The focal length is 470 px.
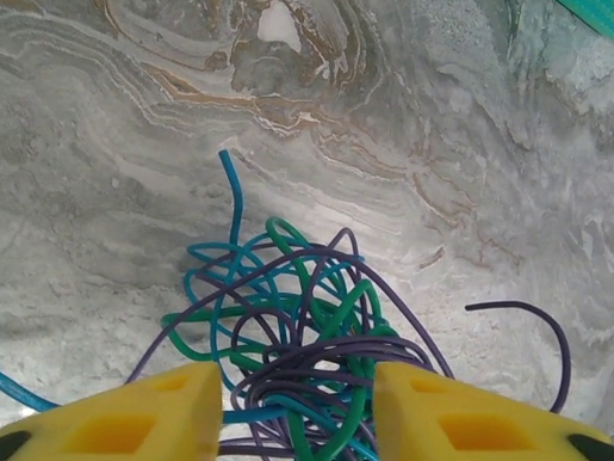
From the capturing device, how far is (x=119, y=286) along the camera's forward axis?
0.148 meters

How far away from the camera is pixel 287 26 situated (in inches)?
7.20

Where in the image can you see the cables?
[309,325]

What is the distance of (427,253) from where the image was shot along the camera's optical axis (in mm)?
258

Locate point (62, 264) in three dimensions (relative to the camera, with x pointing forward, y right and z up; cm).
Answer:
(13.5, -7.2, -1.0)

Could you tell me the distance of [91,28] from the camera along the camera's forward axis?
13.5 centimetres

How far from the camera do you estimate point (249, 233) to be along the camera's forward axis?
179mm

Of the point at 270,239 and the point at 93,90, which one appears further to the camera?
the point at 270,239

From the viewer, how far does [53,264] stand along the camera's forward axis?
0.439 ft

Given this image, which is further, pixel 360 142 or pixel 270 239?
pixel 360 142

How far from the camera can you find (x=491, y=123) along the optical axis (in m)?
0.294

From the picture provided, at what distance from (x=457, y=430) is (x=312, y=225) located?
0.437 ft

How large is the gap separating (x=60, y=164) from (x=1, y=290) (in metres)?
0.039

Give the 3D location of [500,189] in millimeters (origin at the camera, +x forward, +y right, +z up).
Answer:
(307, 125, 27)

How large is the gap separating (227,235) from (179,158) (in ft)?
0.110

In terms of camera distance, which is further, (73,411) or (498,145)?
(498,145)

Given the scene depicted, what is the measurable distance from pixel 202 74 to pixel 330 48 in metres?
0.066

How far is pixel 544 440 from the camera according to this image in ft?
0.211
